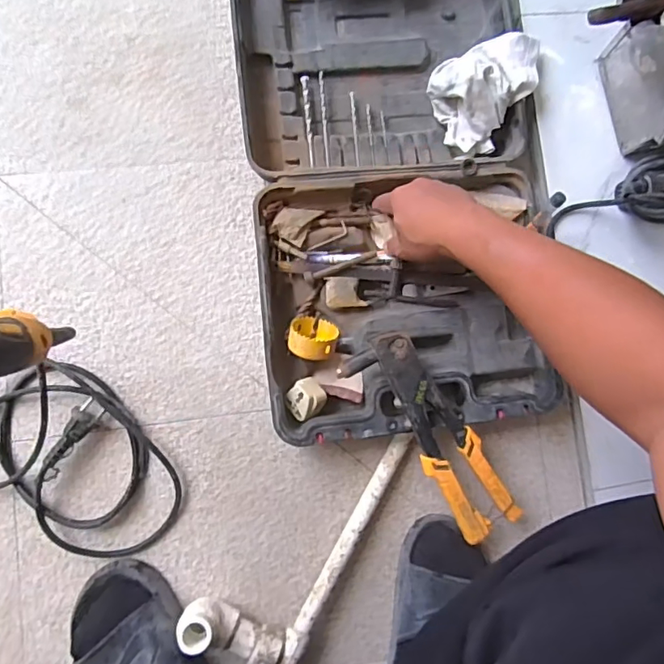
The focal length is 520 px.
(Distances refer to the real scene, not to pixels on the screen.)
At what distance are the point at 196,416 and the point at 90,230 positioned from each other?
25.0 cm

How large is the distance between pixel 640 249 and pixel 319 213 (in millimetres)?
428

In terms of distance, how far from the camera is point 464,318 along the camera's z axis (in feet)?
2.041

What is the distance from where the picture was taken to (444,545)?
1.961 feet

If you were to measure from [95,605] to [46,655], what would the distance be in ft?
0.329

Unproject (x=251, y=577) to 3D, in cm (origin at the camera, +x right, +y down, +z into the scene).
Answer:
(-9.0, 27.8, 61.7)

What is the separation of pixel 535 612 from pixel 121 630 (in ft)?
1.430

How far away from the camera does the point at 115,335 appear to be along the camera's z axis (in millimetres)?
616

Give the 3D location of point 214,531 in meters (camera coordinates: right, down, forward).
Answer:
(-0.133, 0.227, 0.619)

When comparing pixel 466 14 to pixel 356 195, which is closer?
pixel 356 195

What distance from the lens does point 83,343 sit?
2.007 feet

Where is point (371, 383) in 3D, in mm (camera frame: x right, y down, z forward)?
(46, 58, 596)

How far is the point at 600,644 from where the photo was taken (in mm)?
280

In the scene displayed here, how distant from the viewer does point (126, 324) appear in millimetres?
618

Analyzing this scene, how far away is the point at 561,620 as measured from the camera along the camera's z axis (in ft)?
1.006

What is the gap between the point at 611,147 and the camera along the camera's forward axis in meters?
0.676

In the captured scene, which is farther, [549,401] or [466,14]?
[466,14]

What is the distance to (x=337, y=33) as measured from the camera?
25.89 inches

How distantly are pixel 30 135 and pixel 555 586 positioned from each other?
27.22 inches

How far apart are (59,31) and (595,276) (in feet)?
2.174
